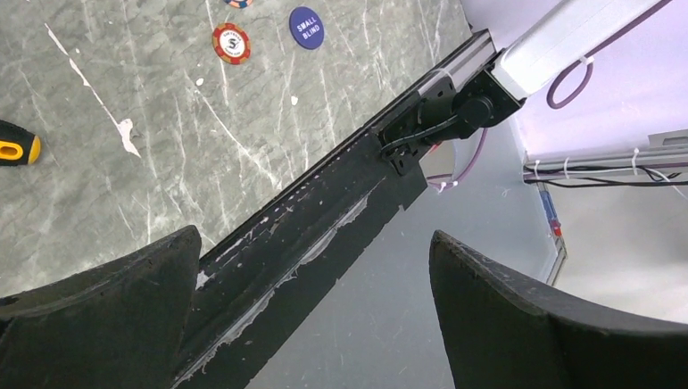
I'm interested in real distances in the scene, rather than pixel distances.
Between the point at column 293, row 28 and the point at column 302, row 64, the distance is 1.6 in.
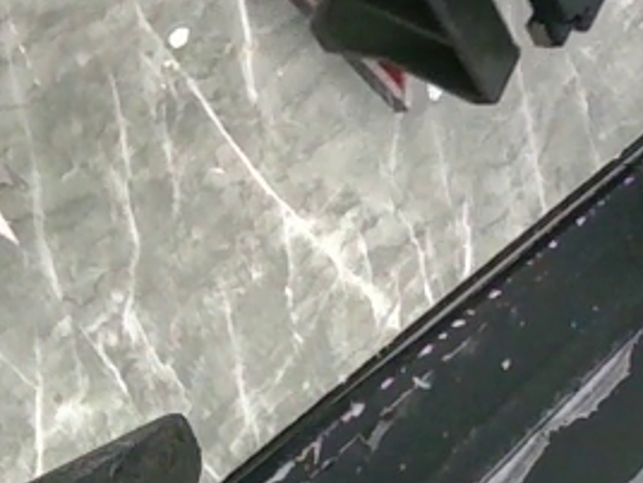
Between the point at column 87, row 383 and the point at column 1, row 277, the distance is 1.6 in.
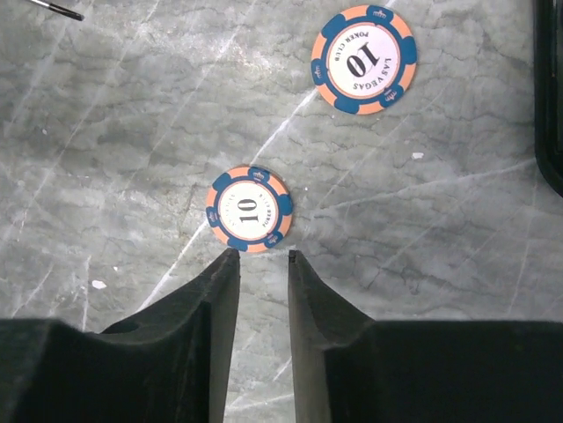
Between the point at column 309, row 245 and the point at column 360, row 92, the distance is 2.7 in.
